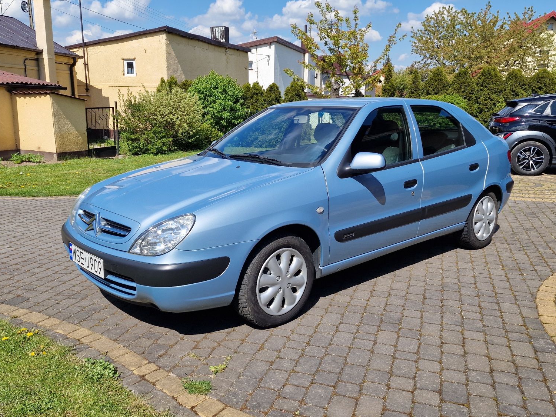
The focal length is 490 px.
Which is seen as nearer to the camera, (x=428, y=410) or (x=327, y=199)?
(x=428, y=410)

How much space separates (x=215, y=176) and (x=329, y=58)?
55.2ft

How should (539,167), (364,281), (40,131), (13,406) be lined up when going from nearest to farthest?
(13,406) < (364,281) < (539,167) < (40,131)

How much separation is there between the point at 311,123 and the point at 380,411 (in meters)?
2.74

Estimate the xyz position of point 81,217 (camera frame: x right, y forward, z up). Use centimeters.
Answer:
(-161, 407, -7)

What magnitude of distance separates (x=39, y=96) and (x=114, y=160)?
2.85 m

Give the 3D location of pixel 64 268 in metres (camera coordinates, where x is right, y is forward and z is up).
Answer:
(-2.29, 5.31, -0.64)

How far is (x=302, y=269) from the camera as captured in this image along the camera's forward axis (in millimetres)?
3930

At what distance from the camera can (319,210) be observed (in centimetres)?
392

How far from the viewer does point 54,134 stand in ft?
47.3

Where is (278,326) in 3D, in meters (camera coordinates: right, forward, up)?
(0.01, 3.91, -0.93)

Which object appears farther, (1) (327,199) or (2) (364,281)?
(2) (364,281)

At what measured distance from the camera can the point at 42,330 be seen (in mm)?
3834

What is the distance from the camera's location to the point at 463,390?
305cm

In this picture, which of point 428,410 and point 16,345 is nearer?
point 428,410

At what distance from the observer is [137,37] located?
2402 centimetres

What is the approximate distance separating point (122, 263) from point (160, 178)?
98cm

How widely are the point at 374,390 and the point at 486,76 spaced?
726 inches

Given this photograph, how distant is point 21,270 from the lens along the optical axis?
5.25 m

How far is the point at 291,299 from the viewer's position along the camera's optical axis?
3.91m

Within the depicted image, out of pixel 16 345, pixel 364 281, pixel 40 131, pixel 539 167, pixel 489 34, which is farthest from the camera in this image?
pixel 489 34

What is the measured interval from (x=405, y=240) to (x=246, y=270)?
1.90 m

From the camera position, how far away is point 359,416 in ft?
9.19
